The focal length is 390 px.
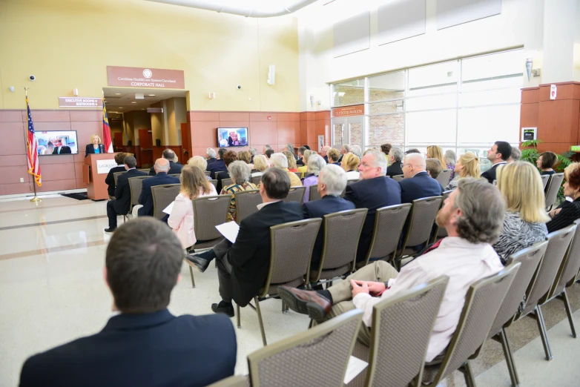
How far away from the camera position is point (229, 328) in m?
1.22

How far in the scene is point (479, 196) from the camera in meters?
1.77

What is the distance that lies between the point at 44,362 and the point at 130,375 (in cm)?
21

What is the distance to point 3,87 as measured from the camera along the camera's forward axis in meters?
10.9

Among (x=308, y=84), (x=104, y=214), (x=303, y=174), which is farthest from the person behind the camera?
(x=308, y=84)

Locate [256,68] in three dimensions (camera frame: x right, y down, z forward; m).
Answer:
(-1.30, -4.80, 14.88)

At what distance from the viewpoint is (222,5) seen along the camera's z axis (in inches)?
484

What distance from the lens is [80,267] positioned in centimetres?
475

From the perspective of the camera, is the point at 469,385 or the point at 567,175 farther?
the point at 567,175

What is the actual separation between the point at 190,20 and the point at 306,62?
4659 mm

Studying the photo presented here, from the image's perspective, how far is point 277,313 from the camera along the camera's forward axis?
3432mm

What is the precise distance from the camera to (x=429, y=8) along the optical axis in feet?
37.0

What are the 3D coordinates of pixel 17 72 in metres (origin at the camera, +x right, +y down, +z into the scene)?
(-7.75, -3.45, 11.03)

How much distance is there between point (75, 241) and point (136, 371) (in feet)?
19.0

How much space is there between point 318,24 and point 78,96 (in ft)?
30.0

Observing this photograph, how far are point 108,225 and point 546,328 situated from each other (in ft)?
22.1

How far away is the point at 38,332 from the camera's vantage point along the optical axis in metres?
3.14

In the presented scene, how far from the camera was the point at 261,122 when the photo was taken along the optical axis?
15.1 meters

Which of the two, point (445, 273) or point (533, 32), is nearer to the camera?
point (445, 273)

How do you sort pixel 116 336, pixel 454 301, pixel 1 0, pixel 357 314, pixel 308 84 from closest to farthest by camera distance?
1. pixel 116 336
2. pixel 357 314
3. pixel 454 301
4. pixel 1 0
5. pixel 308 84

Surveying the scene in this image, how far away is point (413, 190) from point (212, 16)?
12427mm

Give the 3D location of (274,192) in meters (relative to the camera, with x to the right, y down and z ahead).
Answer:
(-0.12, -0.01, 2.87)

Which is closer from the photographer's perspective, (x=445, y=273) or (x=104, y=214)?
(x=445, y=273)
